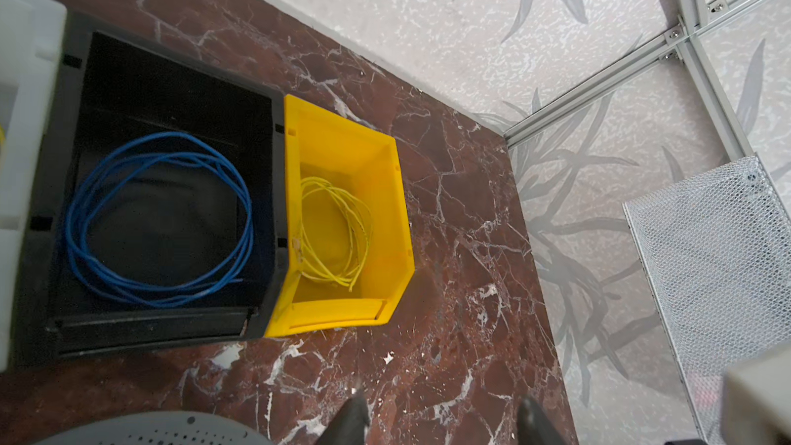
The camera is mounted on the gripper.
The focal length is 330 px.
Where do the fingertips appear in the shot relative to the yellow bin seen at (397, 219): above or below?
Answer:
In the shot, the fingertips are below the yellow bin seen at (397, 219).
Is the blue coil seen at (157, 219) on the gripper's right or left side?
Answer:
Left, as far as I can tell.
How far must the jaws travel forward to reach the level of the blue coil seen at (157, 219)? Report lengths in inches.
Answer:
It's 6.6 in.
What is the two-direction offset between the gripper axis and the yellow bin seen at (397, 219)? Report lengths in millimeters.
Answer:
Aligning the claw with the yellow bin seen at (397, 219) in gripper coordinates takes 40 mm left and 57 mm down.
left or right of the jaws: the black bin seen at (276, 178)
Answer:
Left.
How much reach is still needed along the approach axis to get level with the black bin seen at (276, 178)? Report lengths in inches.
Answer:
Still 7.0 in.
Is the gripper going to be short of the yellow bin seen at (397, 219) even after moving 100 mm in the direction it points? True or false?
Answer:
True
